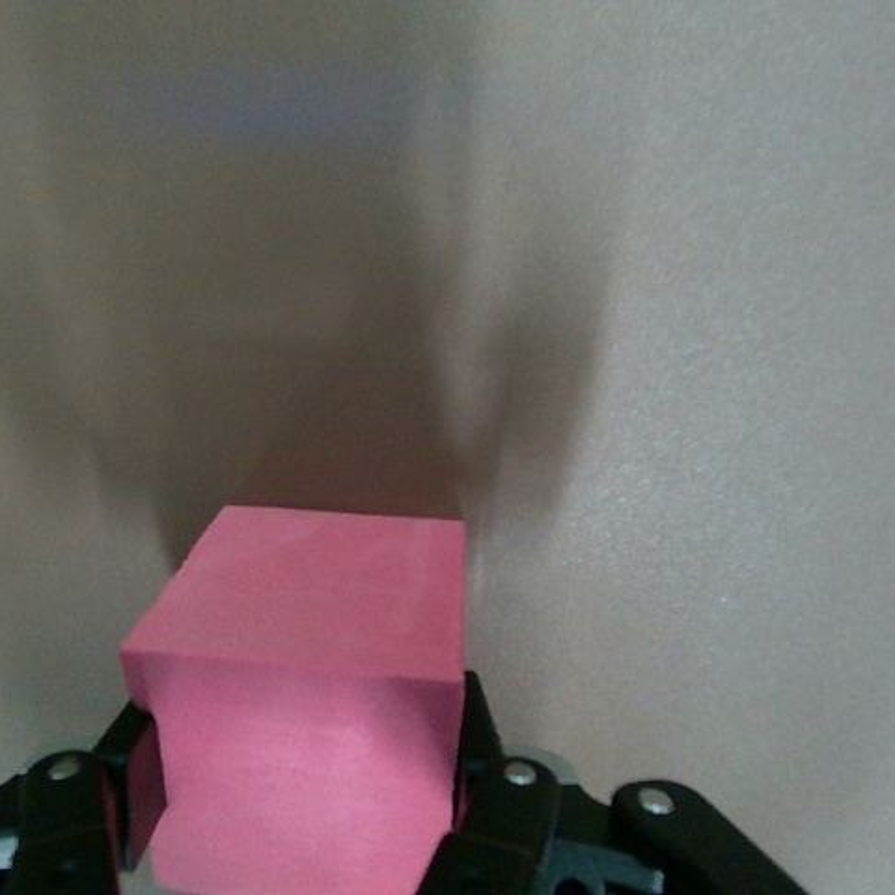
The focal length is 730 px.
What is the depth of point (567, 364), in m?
0.151
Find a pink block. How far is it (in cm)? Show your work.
Pixel: (293, 662)
Edge pixels: (137, 701), (461, 701)
Span in the image = 461 - 137 = 324 px
Actual span ≈ 5.7 cm
Depth = focal length * actual span / span in the image = 730 * 5.7 / 324 = 12.8 cm
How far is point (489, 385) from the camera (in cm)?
15.6
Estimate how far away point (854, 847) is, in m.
0.181
